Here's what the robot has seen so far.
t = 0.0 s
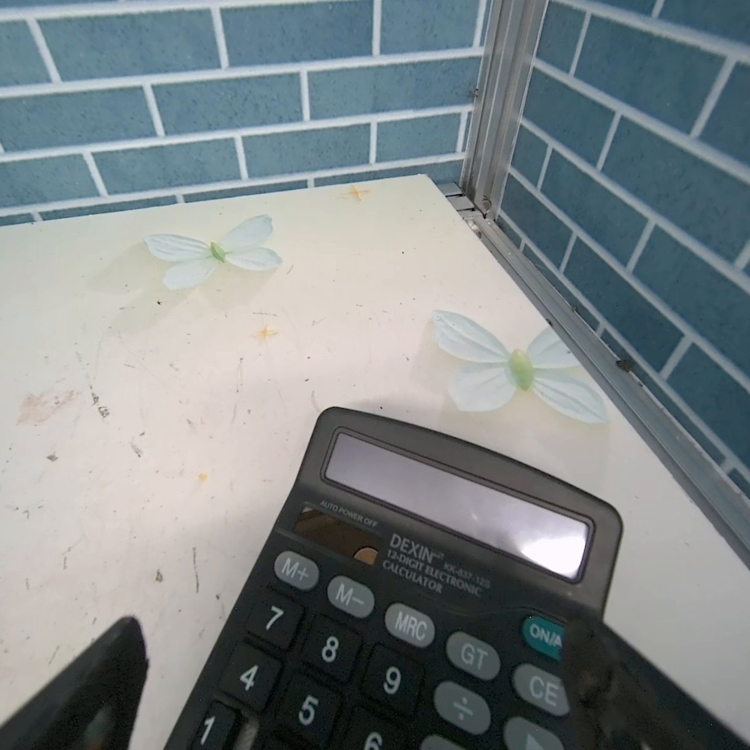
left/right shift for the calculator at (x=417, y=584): right by 1 inch
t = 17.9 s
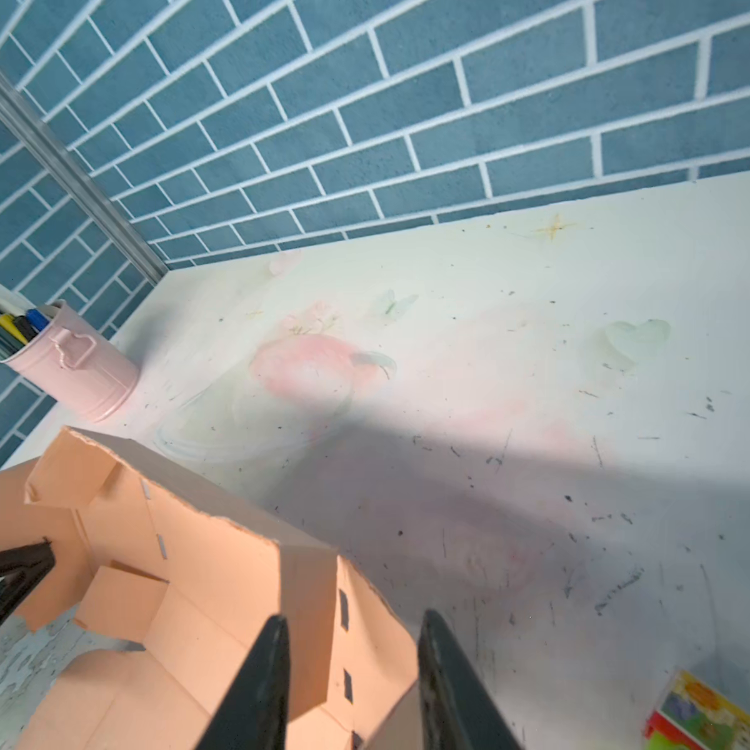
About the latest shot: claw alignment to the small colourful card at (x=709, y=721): right by 5 inches, down by 3 inches
